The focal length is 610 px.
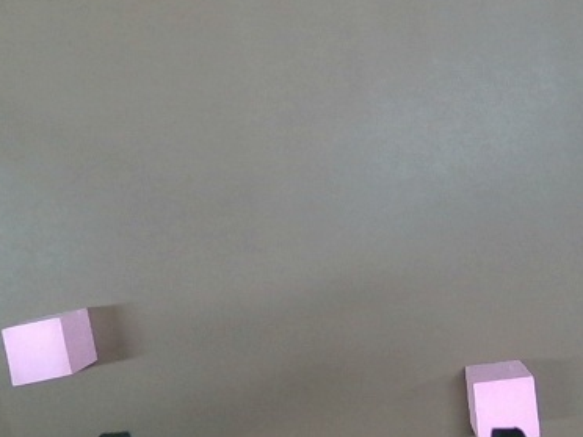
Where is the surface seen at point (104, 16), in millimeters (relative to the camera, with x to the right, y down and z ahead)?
(-200, -218, 674)

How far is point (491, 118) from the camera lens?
620mm

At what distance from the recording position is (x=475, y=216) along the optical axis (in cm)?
62.6

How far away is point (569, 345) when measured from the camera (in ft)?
2.025

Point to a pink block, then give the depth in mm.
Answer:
(500, 398), 577 mm

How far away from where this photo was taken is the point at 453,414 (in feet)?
2.093

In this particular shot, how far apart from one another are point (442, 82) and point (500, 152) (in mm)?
96

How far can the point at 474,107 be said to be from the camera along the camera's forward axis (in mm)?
622

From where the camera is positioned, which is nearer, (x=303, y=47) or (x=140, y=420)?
(x=303, y=47)

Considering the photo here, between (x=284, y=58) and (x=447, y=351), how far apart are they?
35.8cm

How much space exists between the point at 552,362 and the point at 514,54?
33.0 centimetres

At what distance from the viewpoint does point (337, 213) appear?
0.647 meters

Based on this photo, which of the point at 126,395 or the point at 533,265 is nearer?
the point at 533,265

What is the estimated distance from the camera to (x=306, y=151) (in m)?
0.649

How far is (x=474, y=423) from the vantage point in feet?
1.995

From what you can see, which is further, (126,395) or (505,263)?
(126,395)

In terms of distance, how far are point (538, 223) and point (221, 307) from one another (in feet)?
1.151

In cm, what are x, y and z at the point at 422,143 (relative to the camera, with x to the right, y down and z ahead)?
(13.9, -8.0, 63.1)
